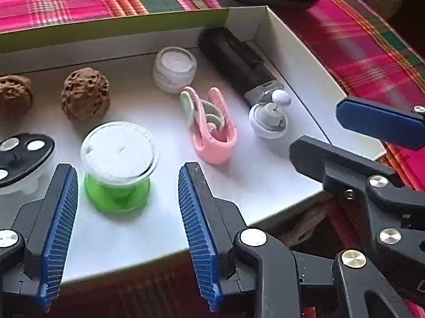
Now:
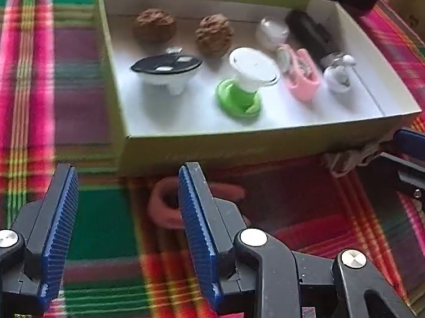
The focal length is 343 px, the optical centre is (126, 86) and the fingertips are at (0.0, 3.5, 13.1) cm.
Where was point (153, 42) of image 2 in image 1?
[6, 118]
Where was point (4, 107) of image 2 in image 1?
out of view
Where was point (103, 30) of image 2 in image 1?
out of view
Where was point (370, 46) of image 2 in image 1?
[312, 60]
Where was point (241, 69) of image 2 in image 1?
[96, 166]
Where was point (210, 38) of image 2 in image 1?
[73, 105]
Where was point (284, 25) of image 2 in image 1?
[192, 55]
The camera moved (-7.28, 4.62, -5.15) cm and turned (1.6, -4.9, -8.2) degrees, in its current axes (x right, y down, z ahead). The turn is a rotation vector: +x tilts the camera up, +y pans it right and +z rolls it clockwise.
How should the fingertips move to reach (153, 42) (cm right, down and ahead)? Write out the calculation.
Same point in image 1: (6, 118)
Lens distortion: small
Corrected for the turn = (6, 118) rotated by (-1.6, 4.9, 8.2) degrees = (34, 112)
Parallax in x = 34 − 153 = -119 px
Pixels from centre = 34 − 126 = -92 px
Depth = (focal length × move right − pixels from centre × move ahead) / parallax = (343 × (-7.28) − (-92) × (-5.15)) / (-119) = (-2497.04 − 473.8) / (-119) = -2970.84 / (-119) = 25.0 cm
Right of the camera = (x − centre x) × depth / focal length = (153 − 126) × 25.0 / 343 = 2.0 cm
Down from the camera = (y − centre y) × depth / focal length = (42 − 86) × 25.0 / 343 = -3.2 cm
From the fingertips = (right, down, depth) − fingertips = (2.0, -3.2, 25.0) − (0.0, 3.5, 13.1) = (2.0, -6.7, 11.9) cm
Between the fingers? no
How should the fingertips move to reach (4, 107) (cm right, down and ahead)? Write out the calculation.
Same point in image 1: out of view, so can't triangulate
Depth by eye ≈ 19.4 cm
Right of the camera ≈ -7.2 cm
Down from the camera ≈ 1.3 cm
From the fingertips = (right, down, depth) − fingertips = (-7.2, 1.3, 19.4) − (0.0, 3.5, 13.1) = (-7.2, -2.2, 6.3) cm
Between the fingers? no
